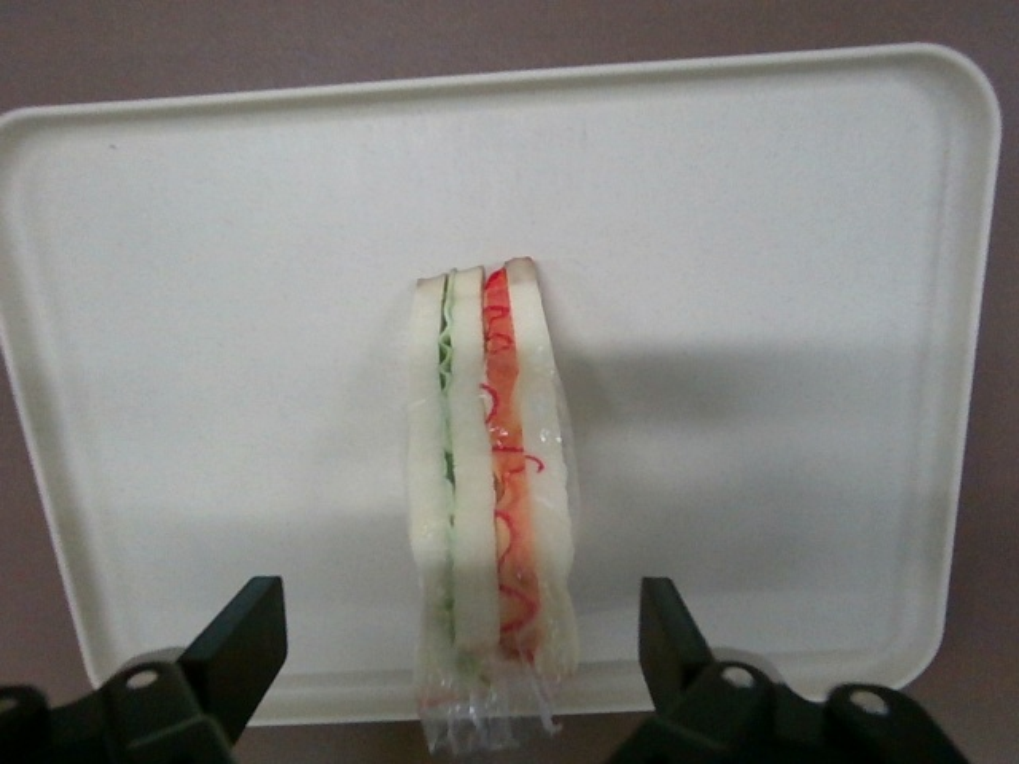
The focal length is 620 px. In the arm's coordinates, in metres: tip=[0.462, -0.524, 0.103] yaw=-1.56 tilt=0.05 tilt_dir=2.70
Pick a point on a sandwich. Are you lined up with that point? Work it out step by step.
Sandwich: pixel (486, 495)
Where the gripper would land: (470, 570)
Error right in the image ≈ 0.004 m
Error up in the image ≈ 0.016 m
Image right, in the arm's axes = (cos(yaw), sin(yaw)) = (cos(-1.56), sin(-1.56)) = (0.011, -1.000)
Image up, in the arm's axes = (-sin(yaw), cos(yaw)) = (1.000, 0.011)
Move = error right × image right + error up × image up = 0.004 × (0.011, -1.000) + 0.016 × (1.000, 0.011) = (0.016, -0.004) m
New position = tip + move = (0.462, -0.524) + (0.016, -0.004) = (0.478, -0.528) m
Distance to move = √(0.016² + (-0.004)²) = 0.016 m
Lined up (within 0.02 m)? 0.016 < 0.02, so yes
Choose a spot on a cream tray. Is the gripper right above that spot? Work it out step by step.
Cream tray: pixel (765, 319)
Where the gripper would land: (470, 570)
Error right in the image ≈ 0.112 m
Error up in the image ≈ 0.061 m
Image right, in the arm's axes = (cos(yaw), sin(yaw)) = (cos(-1.56), sin(-1.56)) = (0.011, -1.000)
Image up, in the arm's axes = (-sin(yaw), cos(yaw)) = (1.000, 0.011)
Move = error right × image right + error up × image up = 0.112 × (0.011, -1.000) + 0.061 × (1.000, 0.011) = (0.062, -0.111) m
New position = tip + move = (0.462, -0.524) + (0.062, -0.111) = (0.524, -0.635) m
Distance to move = √(0.062² + (-0.111)²) = 0.127 m
Lined up (within 0.02 m)? 0.127 ≥ 0.02, so no
